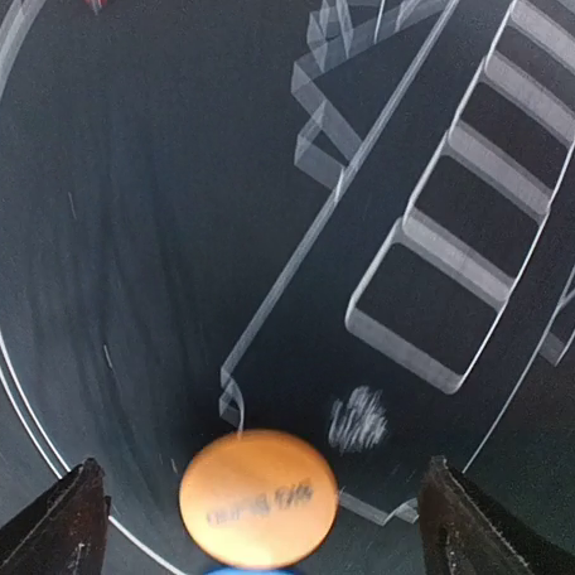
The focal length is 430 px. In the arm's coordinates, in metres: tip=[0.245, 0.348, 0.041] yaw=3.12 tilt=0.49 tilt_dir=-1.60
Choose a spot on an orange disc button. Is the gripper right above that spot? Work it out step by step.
Orange disc button: pixel (257, 498)
Going straight down, the gripper lands at: (263, 451)
Offset right in the image ≈ -0.002 m
Offset up in the image ≈ -0.016 m
Image right, in the arm's axes = (cos(yaw), sin(yaw)) = (cos(3.12), sin(3.12)) = (-1.000, 0.022)
Image up, in the arm's axes = (-sin(yaw), cos(yaw)) = (-0.022, -1.000)
Move = offset right × image right + offset up × image up = -0.002 × (-1.000, 0.022) + (-0.016) × (-0.022, -1.000) = (0.002, 0.016) m
Target = tip + move = (0.245, 0.348) + (0.002, 0.016) = (0.247, 0.364) m
Distance to move = √(0.002² + 0.016²) = 0.016 m
Lined up (within 0.02 m)? 0.016 < 0.02, so yes
